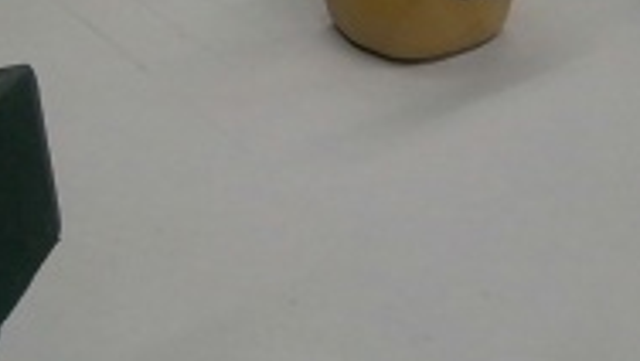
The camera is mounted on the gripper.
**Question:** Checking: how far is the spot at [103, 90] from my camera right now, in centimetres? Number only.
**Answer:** 28.2

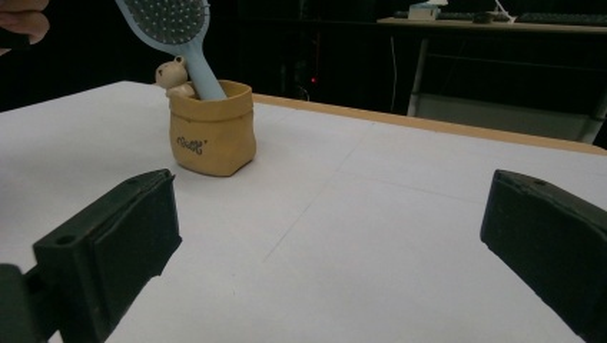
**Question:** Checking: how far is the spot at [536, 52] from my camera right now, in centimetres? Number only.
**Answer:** 133.2

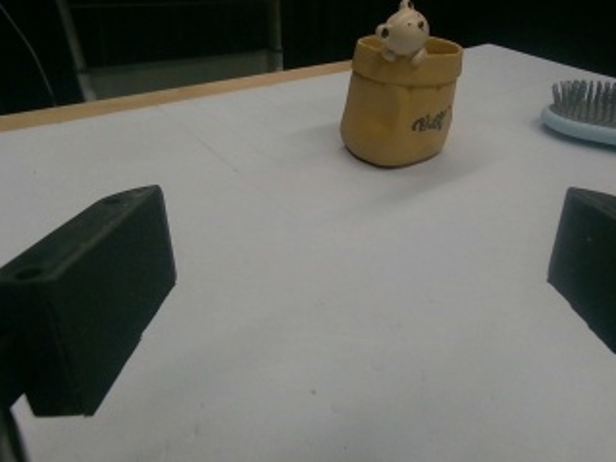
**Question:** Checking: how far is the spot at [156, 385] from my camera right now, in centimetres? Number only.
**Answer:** 15.9

